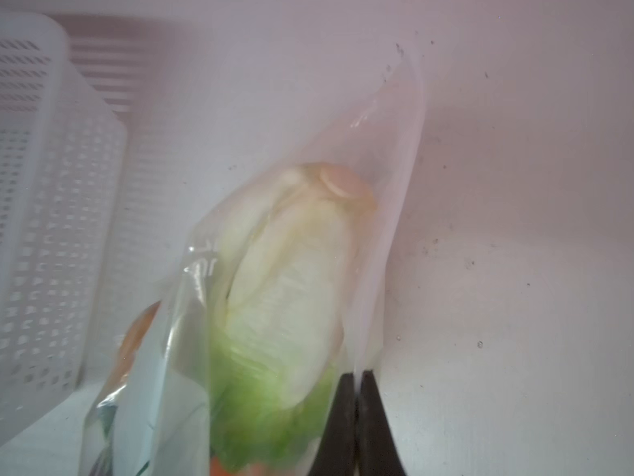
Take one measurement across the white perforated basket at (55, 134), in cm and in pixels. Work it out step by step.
Physical span ~ 31.3 cm
Edge pixels: (55, 23), (55, 405)
Span in the image = 405 - 23 = 382 px
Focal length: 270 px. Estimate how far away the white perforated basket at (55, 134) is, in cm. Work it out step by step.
Depth = focal length * physical span / span in the image = 270 * 31.3 / 382 = 22.1 cm
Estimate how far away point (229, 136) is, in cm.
31.0
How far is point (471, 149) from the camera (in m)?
0.293
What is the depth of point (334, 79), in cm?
31.6
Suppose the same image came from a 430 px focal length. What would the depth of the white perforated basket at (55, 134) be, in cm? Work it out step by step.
Depth = focal length * physical span / span in the image = 430 * 31.3 / 382 = 35.2 cm
